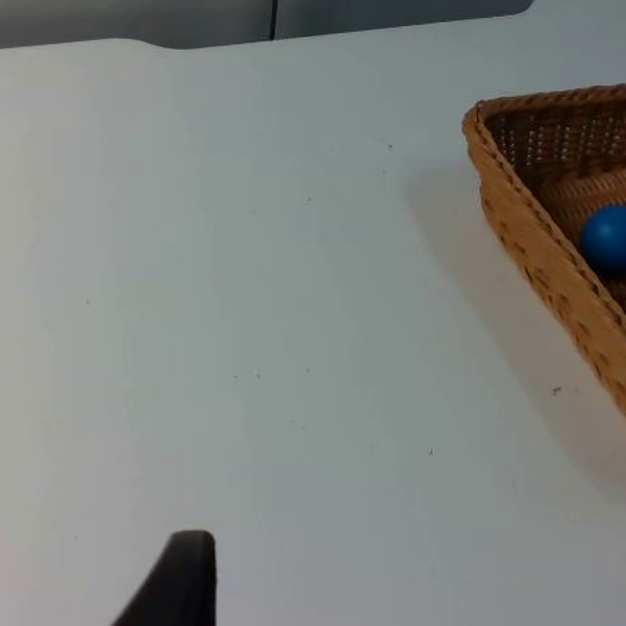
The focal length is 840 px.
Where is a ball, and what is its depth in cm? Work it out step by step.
Pixel: (617, 236)
Endpoints: (616, 205), (616, 274)
Size in the image = 274 - 205 = 69 px
Actual size ≈ 4.5 cm
Distance = focal length × actual size / size in the image = 840 × 4.5 / 69 = 54.8 cm
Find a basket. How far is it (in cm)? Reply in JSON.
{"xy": [547, 277], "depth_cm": 52.9}
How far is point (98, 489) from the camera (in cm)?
44.4
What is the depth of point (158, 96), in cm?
69.6
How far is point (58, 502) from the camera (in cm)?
43.8
